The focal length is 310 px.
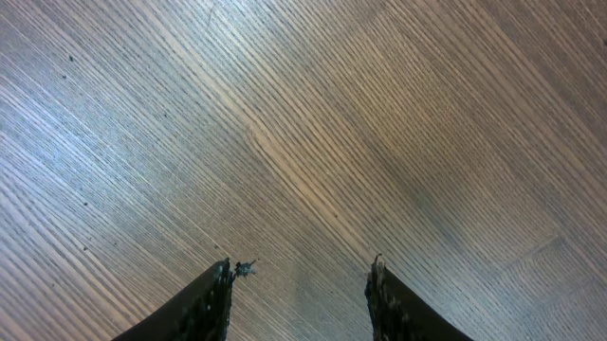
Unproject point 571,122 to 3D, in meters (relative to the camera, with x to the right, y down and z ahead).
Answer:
(0.143, -0.026, 0.163)

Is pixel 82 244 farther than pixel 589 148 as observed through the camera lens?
Yes

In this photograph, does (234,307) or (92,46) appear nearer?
(92,46)

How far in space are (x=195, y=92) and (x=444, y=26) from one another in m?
0.134

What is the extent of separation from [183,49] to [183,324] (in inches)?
5.68

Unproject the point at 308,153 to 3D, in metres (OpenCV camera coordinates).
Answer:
(0.002, -0.010, 0.172)

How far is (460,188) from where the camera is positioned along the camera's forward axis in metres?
0.173

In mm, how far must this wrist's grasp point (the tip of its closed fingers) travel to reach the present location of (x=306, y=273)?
97

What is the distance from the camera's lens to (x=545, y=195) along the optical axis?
172 mm

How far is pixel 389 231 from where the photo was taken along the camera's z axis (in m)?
0.180

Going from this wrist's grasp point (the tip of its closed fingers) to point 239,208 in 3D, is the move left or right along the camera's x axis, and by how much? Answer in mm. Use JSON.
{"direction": "left", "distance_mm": 37}

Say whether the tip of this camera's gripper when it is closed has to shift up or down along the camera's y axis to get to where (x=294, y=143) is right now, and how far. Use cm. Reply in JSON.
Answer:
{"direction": "up", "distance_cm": 4.9}

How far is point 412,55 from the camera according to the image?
0.159 meters

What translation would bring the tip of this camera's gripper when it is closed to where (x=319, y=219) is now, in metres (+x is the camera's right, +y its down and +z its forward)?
(0.010, -0.006, 0.085)

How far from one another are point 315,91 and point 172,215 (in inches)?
4.35

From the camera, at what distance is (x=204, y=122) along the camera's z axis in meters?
0.170

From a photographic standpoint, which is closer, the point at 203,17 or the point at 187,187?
the point at 203,17

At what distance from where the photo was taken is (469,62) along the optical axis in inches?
6.24

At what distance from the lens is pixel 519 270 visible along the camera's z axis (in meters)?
0.183

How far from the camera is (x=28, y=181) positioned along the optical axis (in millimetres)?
181

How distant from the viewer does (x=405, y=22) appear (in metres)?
0.155

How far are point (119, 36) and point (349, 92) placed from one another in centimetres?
12.5

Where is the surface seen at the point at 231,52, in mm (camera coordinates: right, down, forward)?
(-38, -63, 161)

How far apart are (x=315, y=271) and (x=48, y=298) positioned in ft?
0.573

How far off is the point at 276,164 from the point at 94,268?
13.5 cm
